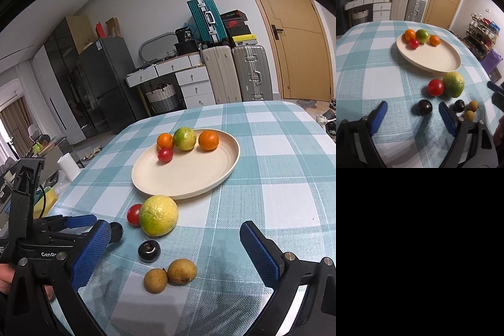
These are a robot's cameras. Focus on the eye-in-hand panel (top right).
1. What distance is the dark plum at [424, 107] from the camera at?
12.8 centimeters.
2. How much distance separates the camera from the point at [431, 121]?
14.0 centimeters.
3. So how far away from us is the point at [431, 142] in this picture?
11.7 centimeters.
4. In this image, is the point at [381, 66] over 23 centimeters away from the camera? (Y/N)
N.
